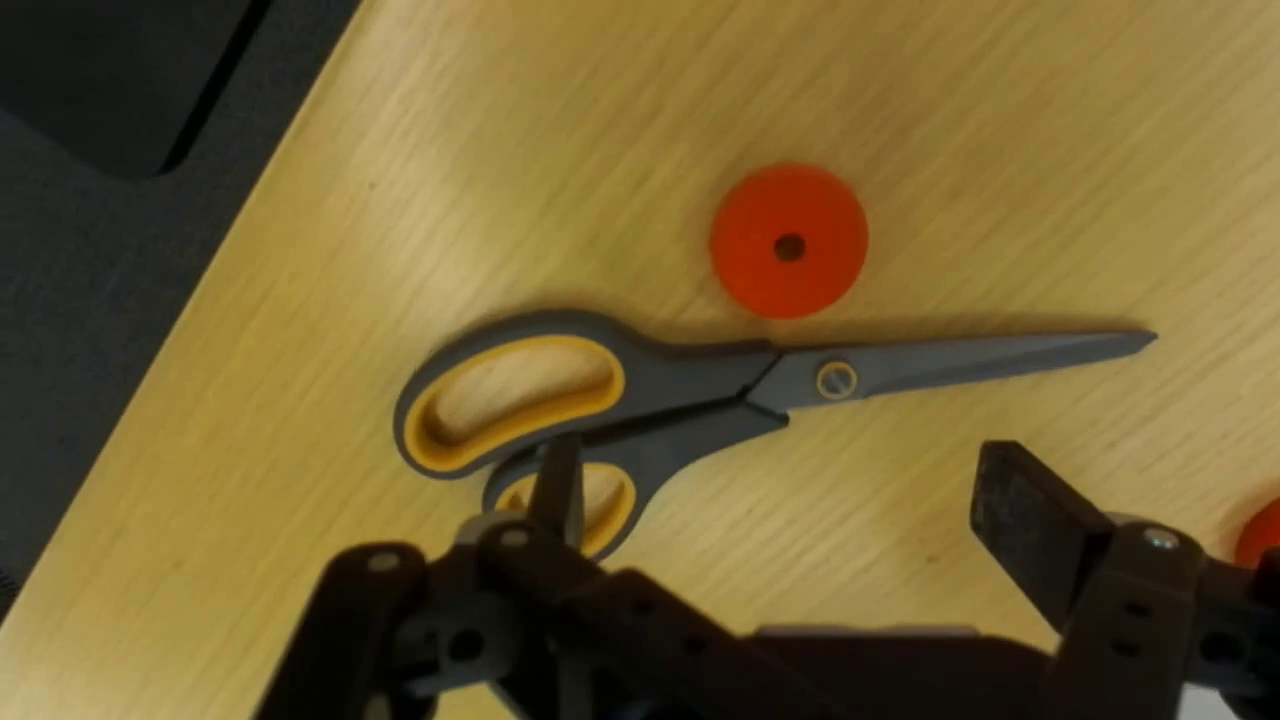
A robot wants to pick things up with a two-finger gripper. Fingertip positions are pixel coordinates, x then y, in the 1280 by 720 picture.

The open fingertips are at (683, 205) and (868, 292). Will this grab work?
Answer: Yes

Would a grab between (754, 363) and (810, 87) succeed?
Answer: No

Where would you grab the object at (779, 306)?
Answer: [[685, 298], [895, 171]]

